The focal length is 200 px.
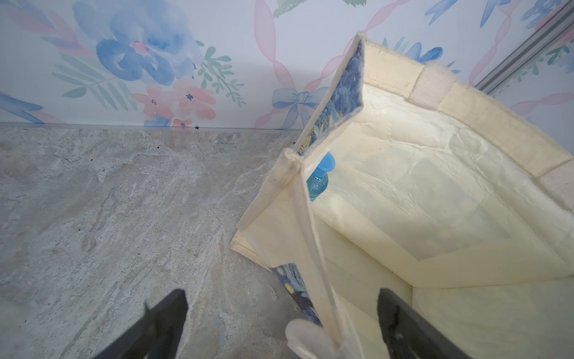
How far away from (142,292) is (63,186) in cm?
20.8

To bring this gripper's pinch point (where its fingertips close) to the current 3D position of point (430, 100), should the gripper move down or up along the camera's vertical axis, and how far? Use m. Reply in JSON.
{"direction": "up", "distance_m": 0.130}

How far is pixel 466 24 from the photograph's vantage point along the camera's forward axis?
0.412 meters

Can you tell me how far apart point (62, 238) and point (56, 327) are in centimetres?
10.7

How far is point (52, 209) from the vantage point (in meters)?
0.300

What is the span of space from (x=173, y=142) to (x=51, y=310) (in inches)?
11.15

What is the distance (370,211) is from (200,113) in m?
0.393

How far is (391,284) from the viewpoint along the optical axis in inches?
15.05

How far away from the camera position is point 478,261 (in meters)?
0.282

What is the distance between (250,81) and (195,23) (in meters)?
0.124

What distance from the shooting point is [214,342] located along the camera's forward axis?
27.6 cm

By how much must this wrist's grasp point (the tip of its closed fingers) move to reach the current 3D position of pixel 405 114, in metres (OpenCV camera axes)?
(0.131, -0.119, 0.119)

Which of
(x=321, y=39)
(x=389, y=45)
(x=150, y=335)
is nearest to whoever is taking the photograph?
(x=150, y=335)

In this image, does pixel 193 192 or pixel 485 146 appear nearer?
pixel 485 146

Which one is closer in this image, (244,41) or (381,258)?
(244,41)

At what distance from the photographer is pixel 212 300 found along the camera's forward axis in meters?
0.298

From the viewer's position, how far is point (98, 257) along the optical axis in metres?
0.287

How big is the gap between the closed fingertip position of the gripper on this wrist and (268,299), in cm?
25.4

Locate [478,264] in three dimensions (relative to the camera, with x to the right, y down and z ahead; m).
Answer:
(0.276, 0.107, 0.283)

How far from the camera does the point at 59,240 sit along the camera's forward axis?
0.934 feet

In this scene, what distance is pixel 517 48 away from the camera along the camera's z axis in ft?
1.615

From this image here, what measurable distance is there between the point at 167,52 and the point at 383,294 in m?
0.415

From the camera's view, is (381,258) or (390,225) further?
(381,258)

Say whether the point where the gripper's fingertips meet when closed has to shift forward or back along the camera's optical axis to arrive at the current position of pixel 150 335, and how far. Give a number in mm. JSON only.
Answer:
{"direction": "back", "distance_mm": 26}

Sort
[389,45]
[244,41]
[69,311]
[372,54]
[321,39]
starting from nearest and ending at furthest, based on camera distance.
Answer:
1. [372,54]
2. [69,311]
3. [244,41]
4. [321,39]
5. [389,45]

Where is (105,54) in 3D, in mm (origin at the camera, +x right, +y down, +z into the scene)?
(-275, -186, 310)

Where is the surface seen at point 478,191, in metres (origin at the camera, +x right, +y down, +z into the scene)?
(0.240, 0.010, 0.246)
